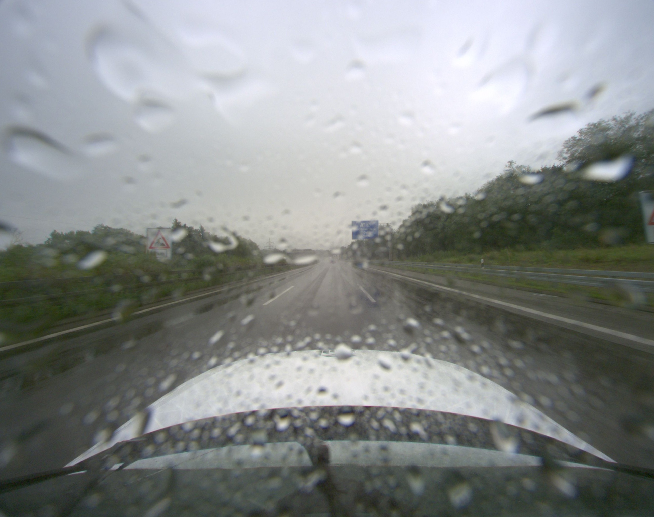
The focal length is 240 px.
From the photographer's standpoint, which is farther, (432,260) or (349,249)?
(349,249)

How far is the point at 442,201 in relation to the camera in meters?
56.1

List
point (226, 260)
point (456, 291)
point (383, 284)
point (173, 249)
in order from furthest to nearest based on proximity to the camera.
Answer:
point (383, 284) > point (226, 260) > point (173, 249) > point (456, 291)

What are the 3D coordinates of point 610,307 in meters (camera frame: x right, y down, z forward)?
(7.88, 1.39, 6.92)

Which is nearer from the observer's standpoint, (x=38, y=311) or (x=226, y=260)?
(x=38, y=311)

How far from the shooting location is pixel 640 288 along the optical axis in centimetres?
691

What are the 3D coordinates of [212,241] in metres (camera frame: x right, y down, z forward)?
(-6.43, -0.82, 13.17)

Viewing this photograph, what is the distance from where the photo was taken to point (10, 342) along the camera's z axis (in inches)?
189

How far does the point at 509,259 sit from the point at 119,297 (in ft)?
78.6

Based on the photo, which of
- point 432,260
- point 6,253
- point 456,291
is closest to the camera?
point 6,253

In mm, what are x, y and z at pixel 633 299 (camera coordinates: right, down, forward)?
(8943, 1244, 7244)

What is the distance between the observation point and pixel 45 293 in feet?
21.9

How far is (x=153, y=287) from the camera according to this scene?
10.0 meters

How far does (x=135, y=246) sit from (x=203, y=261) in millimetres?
3183

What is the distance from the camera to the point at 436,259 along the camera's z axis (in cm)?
3354

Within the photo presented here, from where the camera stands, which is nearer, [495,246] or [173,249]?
[173,249]

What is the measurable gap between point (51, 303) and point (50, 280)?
0.85m

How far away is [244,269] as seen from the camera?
72.3 feet

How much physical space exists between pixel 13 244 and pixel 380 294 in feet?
157

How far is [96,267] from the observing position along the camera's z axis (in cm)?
852

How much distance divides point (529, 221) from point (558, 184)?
482cm

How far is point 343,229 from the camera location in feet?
164

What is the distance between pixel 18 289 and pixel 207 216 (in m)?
7.38
